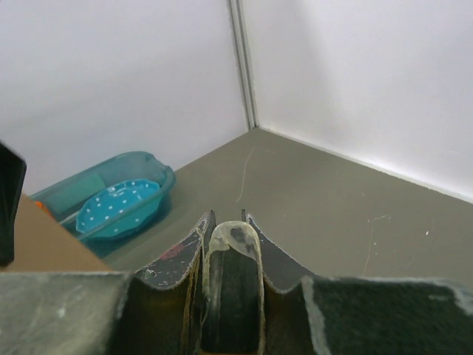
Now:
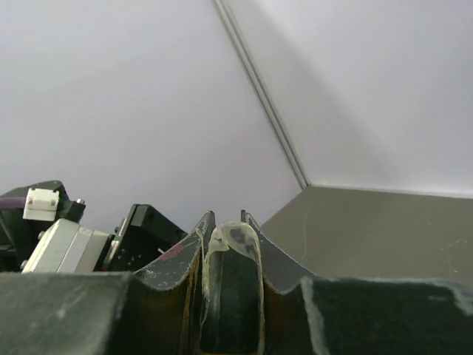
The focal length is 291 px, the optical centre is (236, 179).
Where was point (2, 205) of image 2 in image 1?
out of view
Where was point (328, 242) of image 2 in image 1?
[265, 191]
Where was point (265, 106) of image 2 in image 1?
[234, 25]
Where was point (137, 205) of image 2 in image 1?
moved
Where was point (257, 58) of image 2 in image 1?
out of view
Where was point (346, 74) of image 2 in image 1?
[335, 17]
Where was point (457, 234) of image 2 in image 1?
[384, 210]
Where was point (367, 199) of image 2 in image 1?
[312, 156]
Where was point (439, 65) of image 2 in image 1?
[431, 39]
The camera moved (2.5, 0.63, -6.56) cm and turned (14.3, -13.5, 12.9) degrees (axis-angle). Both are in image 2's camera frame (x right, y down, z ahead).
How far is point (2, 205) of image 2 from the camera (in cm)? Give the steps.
Match in image 1: out of view, so can't triangulate
Estimated depth: about 24.0 cm
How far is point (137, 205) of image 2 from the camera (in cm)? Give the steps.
Match in image 1: it moved, so can't triangulate
Estimated depth: about 25.6 cm
